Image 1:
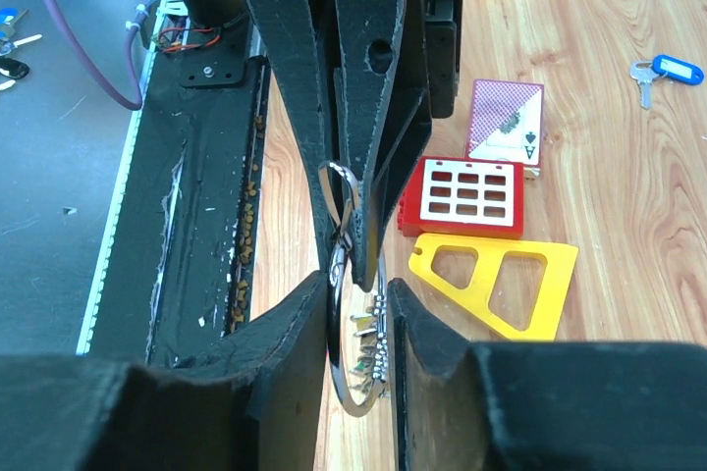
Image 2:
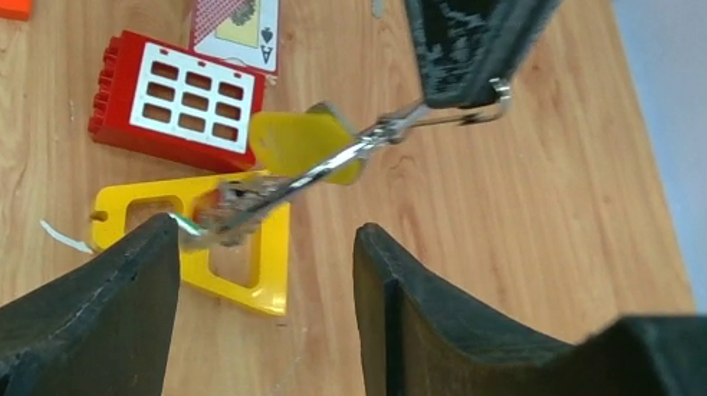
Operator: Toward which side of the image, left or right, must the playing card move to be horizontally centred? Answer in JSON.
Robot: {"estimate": "right"}
